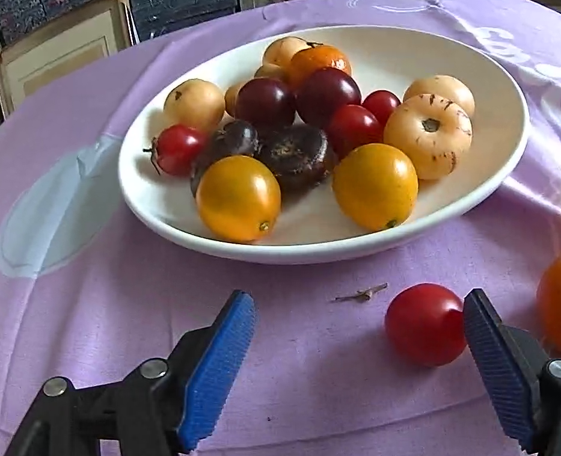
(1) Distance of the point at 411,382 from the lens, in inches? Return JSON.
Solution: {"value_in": 5.0}
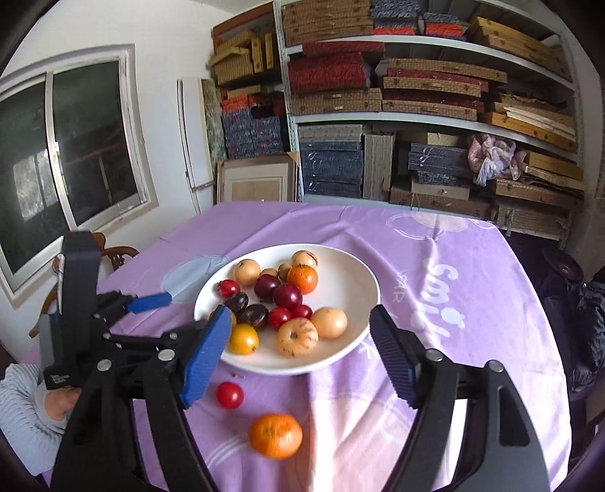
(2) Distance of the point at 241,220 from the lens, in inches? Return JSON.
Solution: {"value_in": 25.9}
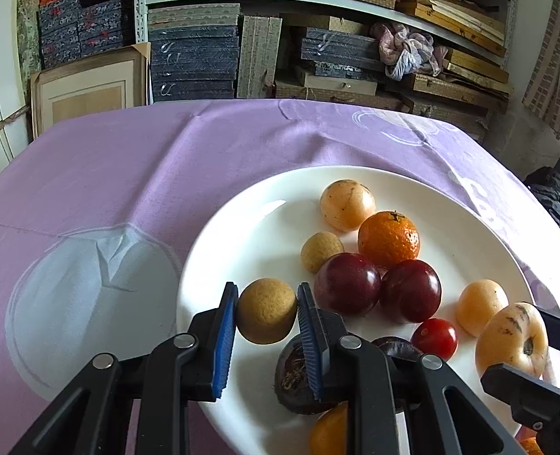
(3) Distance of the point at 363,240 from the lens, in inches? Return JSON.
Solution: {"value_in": 7.1}
